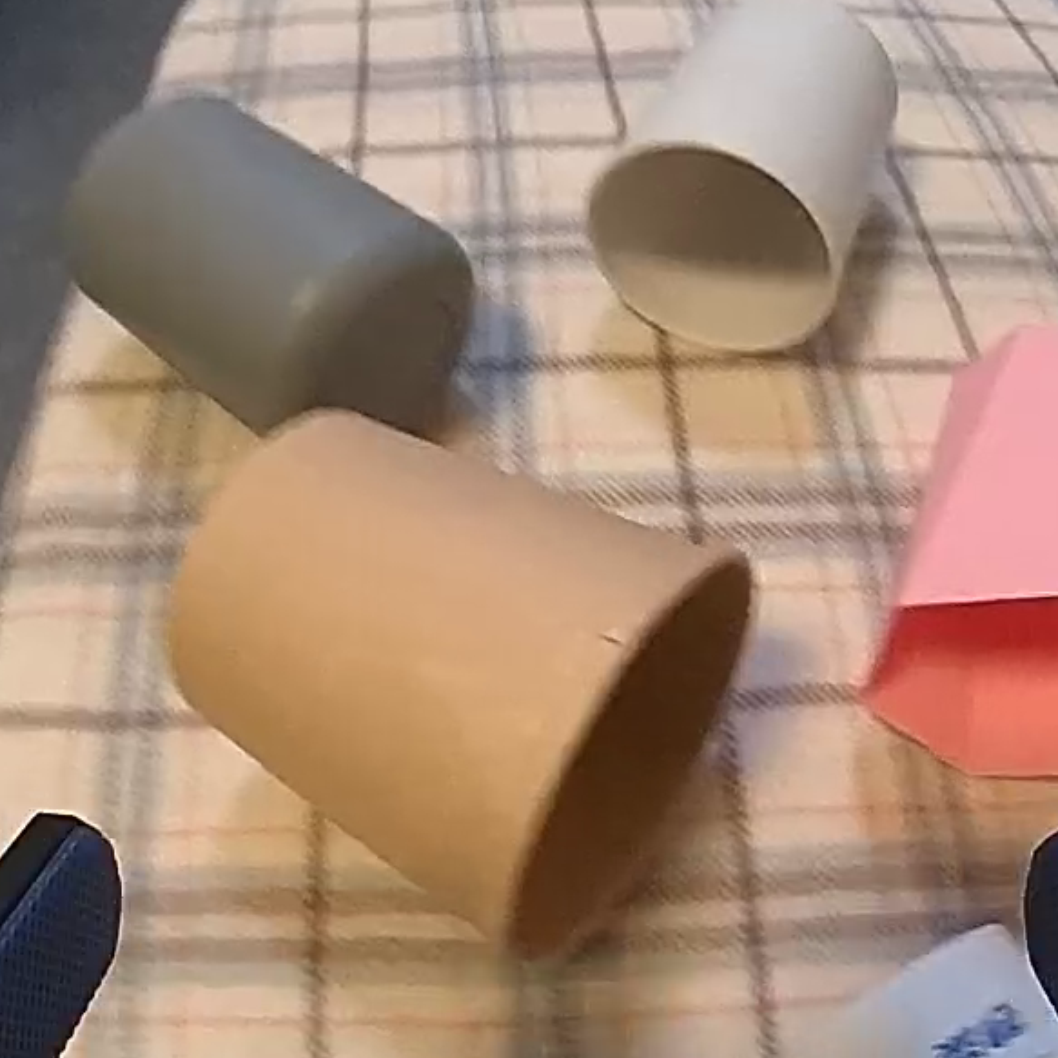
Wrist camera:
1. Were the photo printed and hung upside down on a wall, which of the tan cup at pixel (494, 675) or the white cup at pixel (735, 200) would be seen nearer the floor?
The white cup
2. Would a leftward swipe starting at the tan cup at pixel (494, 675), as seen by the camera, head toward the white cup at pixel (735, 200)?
No
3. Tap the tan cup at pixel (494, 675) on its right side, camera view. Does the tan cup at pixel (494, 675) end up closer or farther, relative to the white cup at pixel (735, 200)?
Farther
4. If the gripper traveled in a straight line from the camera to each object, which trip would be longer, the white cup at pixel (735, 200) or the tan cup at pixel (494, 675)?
The white cup
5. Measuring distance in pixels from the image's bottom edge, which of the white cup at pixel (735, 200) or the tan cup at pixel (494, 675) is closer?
The tan cup
